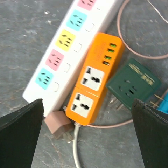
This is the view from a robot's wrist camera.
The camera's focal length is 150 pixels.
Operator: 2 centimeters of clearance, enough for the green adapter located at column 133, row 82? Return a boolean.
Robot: False
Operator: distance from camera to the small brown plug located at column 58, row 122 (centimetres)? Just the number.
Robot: 26.5
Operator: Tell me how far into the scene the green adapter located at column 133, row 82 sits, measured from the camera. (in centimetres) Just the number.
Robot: 20.7
